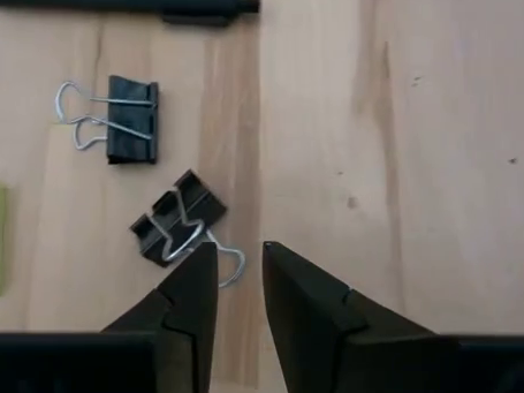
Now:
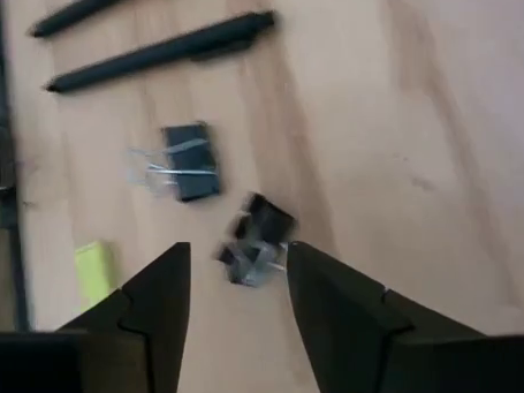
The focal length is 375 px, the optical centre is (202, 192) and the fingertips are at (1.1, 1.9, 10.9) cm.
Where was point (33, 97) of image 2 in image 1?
out of view
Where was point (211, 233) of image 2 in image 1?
[134, 204]
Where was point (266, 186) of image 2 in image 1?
[204, 168]
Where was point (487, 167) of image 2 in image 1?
[409, 202]
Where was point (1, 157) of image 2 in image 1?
out of view
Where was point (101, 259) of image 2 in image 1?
out of view
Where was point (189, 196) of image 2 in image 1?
[120, 157]
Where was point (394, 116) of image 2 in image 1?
[342, 135]
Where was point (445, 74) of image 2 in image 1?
[394, 110]
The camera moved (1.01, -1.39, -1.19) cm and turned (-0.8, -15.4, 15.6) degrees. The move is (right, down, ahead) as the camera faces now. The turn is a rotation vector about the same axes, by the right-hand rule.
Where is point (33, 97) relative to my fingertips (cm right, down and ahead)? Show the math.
Match in image 1: out of view, so can't triangulate
Depth by eye ~ 23.2 cm
Right of the camera = (x - centre x) * depth / focal length = (33 - 202) * 23.2 / 375 = -10.5 cm
Down from the camera = (y - centre y) * depth / focal length = (97 - 192) * 23.2 / 375 = -5.9 cm
Offset = (right, down, depth) - fingertips = (-10.5, -5.9, 23.2) - (1.1, 1.9, 10.9) = (-11.6, -7.8, 12.3) cm
Between the fingers? no
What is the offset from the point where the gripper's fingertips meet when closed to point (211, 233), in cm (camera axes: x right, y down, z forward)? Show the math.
Match in image 1: (134, 204)
Lens distortion: small
Corrected for the turn = (134, 204) rotated by (0.8, 15.4, -15.6) degrees = (239, 203)
Parallax in y = 203 - 233 = -30 px
Pixels from centre = 203 - 192 = 11 px
Depth = (focal length * move down - pixels from centre * move ahead) / parallax = (375 * (-1.39) - 11 * (-1.19)) / (-30) = (-521.25 - (-13.09)) / (-30) = -508.16 / (-30) = 16.9 cm
Right of the camera = (x - centre x) * depth / focal length = (211 - 202) * 16.9 / 375 = 0.4 cm
Down from the camera = (y - centre y) * depth / focal length = (233 - 192) * 16.9 / 375 = 1.8 cm
Offset = (right, down, depth) - fingertips = (0.4, 1.8, 16.9) - (1.1, 1.9, 10.9) = (-0.7, -0.1, 6.0) cm
Between the fingers? no
